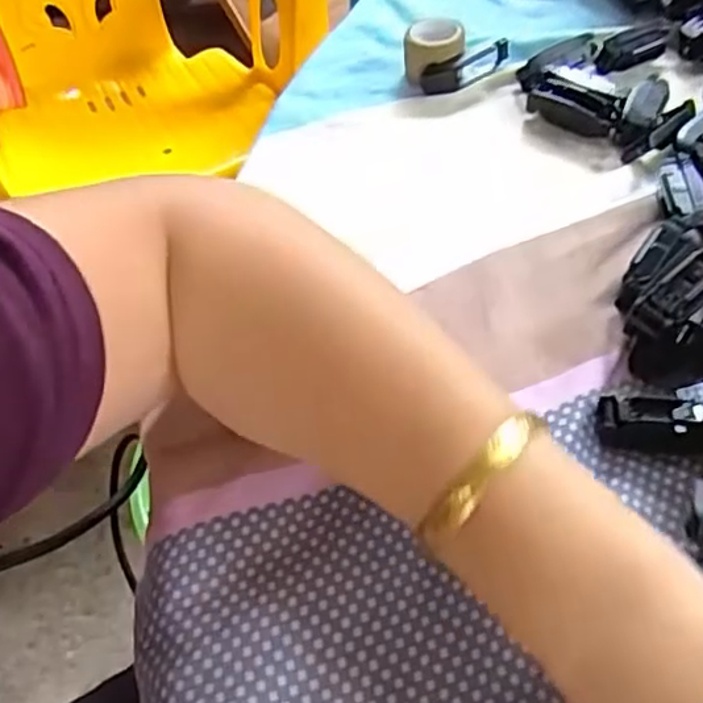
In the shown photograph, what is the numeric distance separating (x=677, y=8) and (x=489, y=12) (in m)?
0.117

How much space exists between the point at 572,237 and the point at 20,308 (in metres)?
0.246

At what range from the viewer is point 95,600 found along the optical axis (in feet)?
3.619

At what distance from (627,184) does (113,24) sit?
1244 mm

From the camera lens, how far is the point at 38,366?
0.227 m

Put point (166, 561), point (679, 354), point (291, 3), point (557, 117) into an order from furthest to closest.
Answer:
1. point (291, 3)
2. point (557, 117)
3. point (679, 354)
4. point (166, 561)

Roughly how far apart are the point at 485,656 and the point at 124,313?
0.177m

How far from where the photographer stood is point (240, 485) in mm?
294

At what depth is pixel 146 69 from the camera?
133.9 cm

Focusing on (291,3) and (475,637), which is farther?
(291,3)

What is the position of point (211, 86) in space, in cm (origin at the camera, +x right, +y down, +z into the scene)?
(-24.1, -45.6, 132.0)

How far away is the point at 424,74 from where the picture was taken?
1.473 ft

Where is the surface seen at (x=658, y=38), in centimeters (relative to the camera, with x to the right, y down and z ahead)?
(18.1, -18.5, 46.2)

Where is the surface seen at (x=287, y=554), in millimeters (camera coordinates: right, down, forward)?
(-23, 73, 277)

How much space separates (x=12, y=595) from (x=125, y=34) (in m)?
0.980

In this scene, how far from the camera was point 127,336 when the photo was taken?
0.296 meters

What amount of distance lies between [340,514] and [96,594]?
37.27 inches

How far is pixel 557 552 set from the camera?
0.211 metres

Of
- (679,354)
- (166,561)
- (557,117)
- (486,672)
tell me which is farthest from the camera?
(557,117)

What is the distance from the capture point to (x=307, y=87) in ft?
1.539

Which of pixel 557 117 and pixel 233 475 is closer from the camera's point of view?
pixel 233 475

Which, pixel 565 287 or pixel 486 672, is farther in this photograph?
pixel 565 287

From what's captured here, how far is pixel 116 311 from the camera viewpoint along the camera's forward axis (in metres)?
0.292
